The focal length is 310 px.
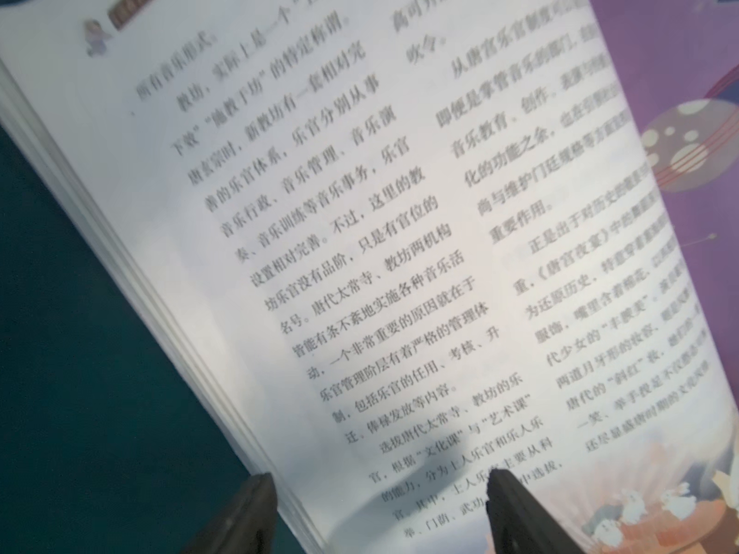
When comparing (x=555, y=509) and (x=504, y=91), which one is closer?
(x=504, y=91)

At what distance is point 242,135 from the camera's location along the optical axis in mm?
88

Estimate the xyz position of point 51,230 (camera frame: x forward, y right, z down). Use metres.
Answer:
(0.102, -0.099, -0.014)

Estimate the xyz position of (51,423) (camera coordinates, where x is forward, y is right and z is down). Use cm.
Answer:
(10.8, -10.6, 4.6)

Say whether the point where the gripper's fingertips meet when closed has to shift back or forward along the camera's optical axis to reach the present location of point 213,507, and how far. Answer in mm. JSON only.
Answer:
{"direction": "forward", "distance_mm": 21}

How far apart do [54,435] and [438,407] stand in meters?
0.129

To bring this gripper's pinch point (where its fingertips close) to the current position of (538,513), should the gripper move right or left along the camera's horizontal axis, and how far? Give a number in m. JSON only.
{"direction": "right", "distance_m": 0.033}

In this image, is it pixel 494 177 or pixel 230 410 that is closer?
pixel 494 177

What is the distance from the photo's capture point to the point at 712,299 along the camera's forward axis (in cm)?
9.9

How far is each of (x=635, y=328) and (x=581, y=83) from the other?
7.1 centimetres

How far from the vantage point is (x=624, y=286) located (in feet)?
0.299

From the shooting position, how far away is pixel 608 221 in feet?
0.293

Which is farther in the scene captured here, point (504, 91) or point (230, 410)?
point (230, 410)

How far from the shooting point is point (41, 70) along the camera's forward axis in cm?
9.2

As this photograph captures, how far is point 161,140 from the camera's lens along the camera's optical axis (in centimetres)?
9.2

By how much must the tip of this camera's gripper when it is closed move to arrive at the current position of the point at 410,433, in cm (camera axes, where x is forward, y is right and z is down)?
(1.1, 1.0, -0.3)

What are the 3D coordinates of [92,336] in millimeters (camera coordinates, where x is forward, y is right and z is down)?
(106, -91, 19)

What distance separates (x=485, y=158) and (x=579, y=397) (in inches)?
3.04

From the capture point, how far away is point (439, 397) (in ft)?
0.329

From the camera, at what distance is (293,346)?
0.101 m

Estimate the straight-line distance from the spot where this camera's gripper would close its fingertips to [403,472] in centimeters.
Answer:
2.0

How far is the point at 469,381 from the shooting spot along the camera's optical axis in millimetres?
98

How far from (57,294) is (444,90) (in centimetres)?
13.2

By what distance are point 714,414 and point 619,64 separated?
0.113 m

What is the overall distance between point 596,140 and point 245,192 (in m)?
0.102
